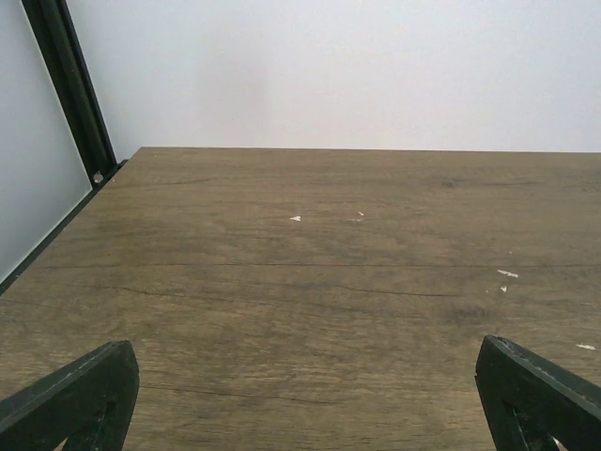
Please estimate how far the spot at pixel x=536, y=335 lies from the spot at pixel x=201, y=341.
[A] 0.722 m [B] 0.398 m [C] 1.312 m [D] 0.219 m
D
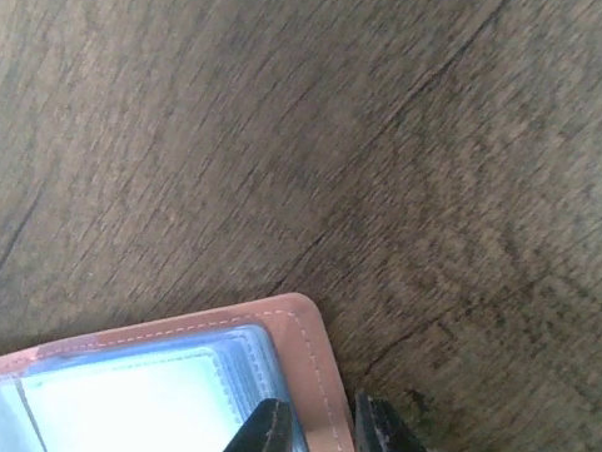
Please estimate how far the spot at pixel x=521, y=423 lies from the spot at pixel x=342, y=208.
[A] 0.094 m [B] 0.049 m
B
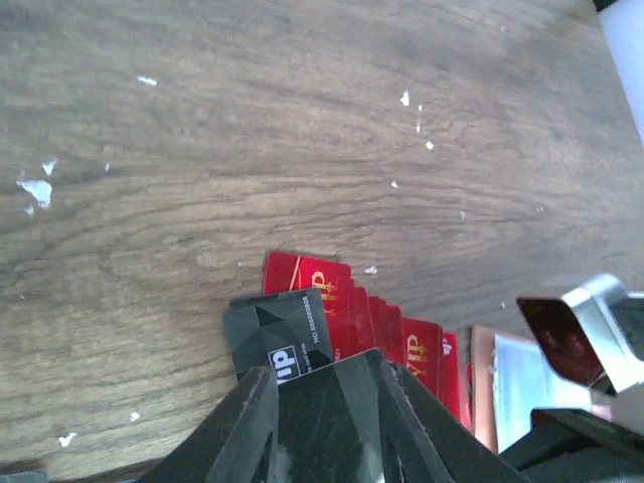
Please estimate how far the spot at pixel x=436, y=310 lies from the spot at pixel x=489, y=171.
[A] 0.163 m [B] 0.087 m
A
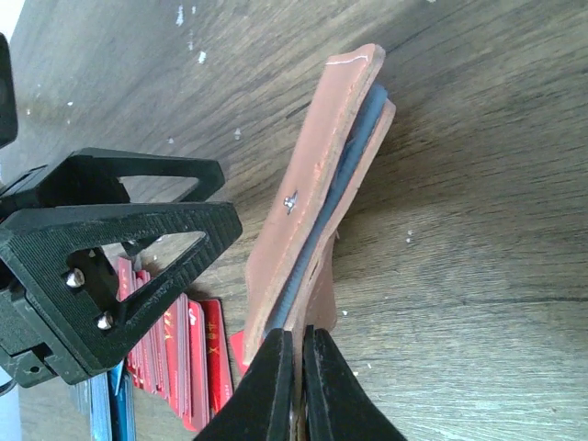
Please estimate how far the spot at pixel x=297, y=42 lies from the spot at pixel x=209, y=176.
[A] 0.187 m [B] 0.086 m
B
